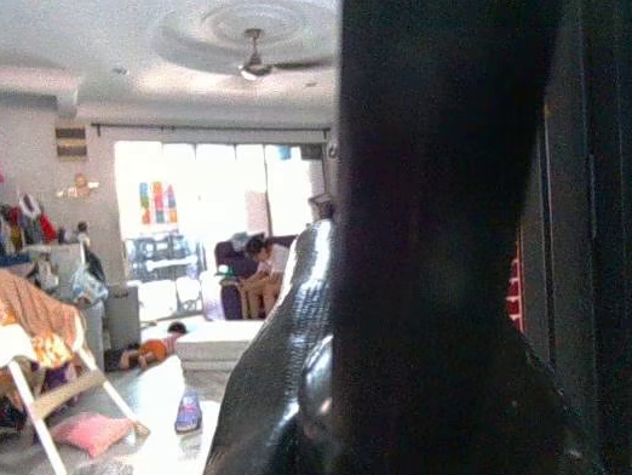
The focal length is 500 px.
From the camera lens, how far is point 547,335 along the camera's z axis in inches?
21.25

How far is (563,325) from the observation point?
546mm

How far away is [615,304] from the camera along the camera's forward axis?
22.29 inches

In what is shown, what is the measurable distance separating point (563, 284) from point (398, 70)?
0.56 metres

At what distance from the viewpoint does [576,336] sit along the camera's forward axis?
0.55m

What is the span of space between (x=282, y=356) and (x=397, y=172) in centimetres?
2.7

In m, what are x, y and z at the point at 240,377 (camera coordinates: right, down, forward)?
(-0.010, 0.019, 0.066)

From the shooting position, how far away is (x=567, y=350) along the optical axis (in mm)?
551

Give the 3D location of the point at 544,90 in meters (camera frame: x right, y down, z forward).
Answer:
(0.027, -0.017, 0.056)

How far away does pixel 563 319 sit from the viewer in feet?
1.79

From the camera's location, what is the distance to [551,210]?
532mm

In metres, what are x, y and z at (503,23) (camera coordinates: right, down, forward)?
(0.021, -0.024, 0.054)

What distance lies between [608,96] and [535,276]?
22.5 cm

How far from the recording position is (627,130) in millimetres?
551

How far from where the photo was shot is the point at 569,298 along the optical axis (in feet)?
1.79
